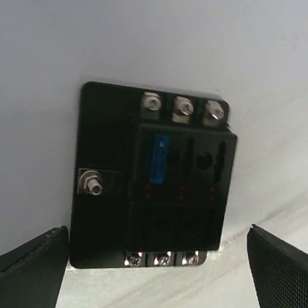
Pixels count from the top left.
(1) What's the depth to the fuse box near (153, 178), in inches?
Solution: Maybe 5.4 inches.
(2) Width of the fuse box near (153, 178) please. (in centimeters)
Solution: Just about 6.9 centimeters.
